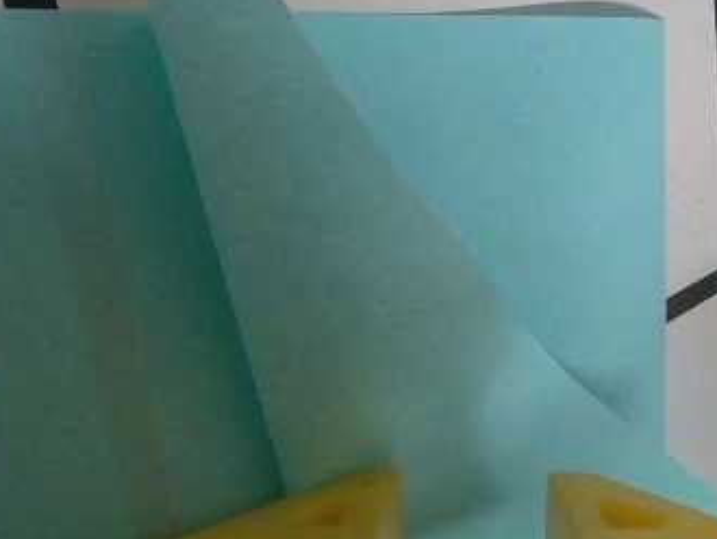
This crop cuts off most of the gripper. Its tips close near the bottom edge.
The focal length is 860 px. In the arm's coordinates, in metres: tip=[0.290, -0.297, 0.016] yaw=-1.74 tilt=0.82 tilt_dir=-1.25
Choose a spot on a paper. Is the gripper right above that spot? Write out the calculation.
Paper: at (413, 270)
Going straight down, the gripper lands at: (454, 506)
Gap right in the picture ~ -0.007 m
Gap up in the picture ~ 0.028 m
Picture right, in the arm's axes = (cos(yaw), sin(yaw)) = (cos(-1.74), sin(-1.74)) = (-0.168, -0.986)
Picture up, in the arm's axes = (-sin(yaw), cos(yaw)) = (0.986, -0.168)
Move = gap right * picture right + gap up * picture up = -0.007 * (-0.168, -0.986) + 0.028 * (0.986, -0.168) = (0.029, 0.002) m
Goal = tip + move = (0.290, -0.297) + (0.029, 0.002) = (0.319, -0.295) m
Distance to move = sqrt(0.029**2 + 0.002**2) = 0.029 m
Lined up (within 0.02 m)? 0.029 >= 0.02, so no
